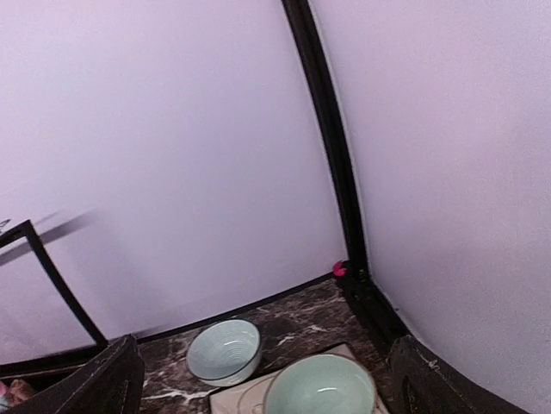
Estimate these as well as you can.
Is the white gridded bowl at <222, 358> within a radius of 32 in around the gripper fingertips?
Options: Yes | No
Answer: Yes
